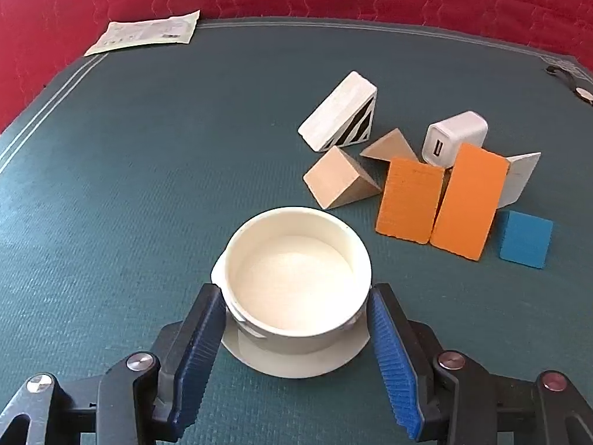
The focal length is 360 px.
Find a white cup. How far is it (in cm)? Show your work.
Pixel: (292, 273)
Endpoints: (229, 312), (363, 246)
Span in the image = √((363 − 229)² + (312 − 246)²) = 149 px
Physical span ≈ 5.1 cm
Distance = focal length × physical span ÷ span in the image = 360 × 5.1 ÷ 149 = 12.3 cm
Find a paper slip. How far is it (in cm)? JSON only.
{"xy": [175, 28], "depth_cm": 41.8}
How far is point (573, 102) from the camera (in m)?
0.33
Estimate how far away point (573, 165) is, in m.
0.24
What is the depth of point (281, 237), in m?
0.13
